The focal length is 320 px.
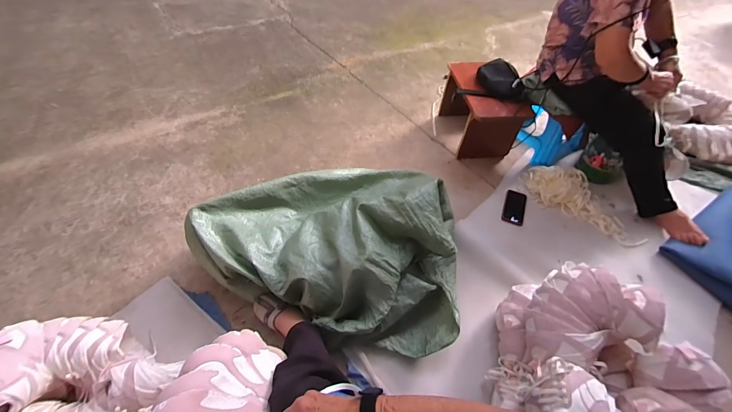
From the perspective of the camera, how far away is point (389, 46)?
243.9 centimetres

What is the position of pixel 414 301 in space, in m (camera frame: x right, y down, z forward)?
(0.138, 0.275, 0.909)

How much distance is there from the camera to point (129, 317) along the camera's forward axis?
985mm

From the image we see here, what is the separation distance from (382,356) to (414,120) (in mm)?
1185

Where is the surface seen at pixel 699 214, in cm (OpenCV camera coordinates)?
(129.3, 3.2, 123.1)

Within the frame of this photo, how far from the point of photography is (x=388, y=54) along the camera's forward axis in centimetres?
223.5

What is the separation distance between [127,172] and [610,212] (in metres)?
2.020

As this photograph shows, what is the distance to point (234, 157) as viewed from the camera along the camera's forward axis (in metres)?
1.440

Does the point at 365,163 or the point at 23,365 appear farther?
the point at 365,163

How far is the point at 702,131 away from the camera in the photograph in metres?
1.505

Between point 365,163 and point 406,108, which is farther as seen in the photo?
point 406,108

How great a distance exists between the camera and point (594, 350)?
0.706 m

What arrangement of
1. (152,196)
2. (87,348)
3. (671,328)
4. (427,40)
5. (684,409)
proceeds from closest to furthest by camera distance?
(684,409)
(87,348)
(671,328)
(152,196)
(427,40)

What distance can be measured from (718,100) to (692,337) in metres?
1.412

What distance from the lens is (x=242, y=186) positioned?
1316 millimetres

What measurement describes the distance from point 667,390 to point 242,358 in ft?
2.765

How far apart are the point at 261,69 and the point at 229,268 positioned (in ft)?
5.390

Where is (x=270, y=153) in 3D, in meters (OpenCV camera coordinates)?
(-0.440, -0.243, 1.459)

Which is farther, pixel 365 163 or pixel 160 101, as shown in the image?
pixel 160 101

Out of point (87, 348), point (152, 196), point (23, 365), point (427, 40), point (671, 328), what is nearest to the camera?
point (23, 365)

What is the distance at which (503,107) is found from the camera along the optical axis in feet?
4.186

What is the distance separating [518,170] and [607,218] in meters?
0.385

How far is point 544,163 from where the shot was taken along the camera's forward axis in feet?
4.712
